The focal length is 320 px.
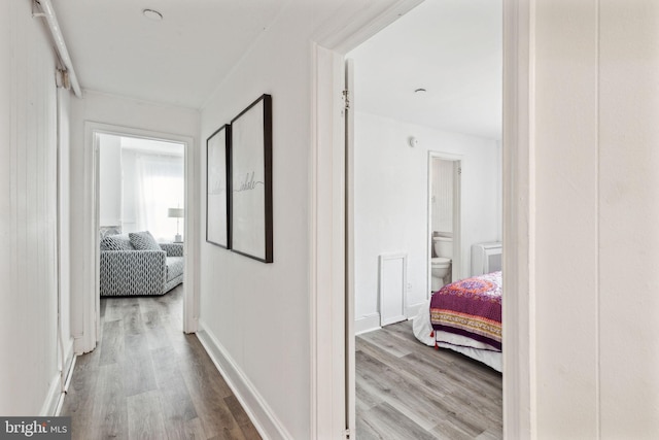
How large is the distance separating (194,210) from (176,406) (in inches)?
74.3

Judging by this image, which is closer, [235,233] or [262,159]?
[262,159]

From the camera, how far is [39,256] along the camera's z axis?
1.75 m

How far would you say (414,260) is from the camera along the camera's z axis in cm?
401

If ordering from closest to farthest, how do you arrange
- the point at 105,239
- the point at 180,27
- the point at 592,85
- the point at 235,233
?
1. the point at 592,85
2. the point at 180,27
3. the point at 235,233
4. the point at 105,239

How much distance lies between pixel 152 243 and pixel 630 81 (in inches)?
241

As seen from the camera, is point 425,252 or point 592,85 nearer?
point 592,85

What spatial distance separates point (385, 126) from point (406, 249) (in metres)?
1.48

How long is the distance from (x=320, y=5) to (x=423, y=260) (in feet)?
10.9

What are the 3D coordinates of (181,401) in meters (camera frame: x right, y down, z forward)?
(-1.00, 1.23, 2.18)

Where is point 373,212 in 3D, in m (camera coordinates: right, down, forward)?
(0.49, -0.08, 3.60)

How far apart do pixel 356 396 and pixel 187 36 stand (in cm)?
263

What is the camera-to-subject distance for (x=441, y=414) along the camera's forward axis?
2049 mm

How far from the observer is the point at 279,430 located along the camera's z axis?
1711 mm

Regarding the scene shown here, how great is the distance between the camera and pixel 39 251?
5.75 ft

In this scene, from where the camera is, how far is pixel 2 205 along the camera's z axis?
1201 millimetres

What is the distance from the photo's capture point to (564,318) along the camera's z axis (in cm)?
63

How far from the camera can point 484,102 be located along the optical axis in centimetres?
316

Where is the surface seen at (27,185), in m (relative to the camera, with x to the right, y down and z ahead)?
(-1.43, -0.16, 1.52)

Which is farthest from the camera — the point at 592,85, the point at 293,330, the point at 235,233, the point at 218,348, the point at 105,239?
the point at 105,239

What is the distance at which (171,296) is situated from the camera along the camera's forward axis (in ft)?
16.3

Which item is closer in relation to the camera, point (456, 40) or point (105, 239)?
point (456, 40)

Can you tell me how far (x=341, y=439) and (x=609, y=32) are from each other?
168cm
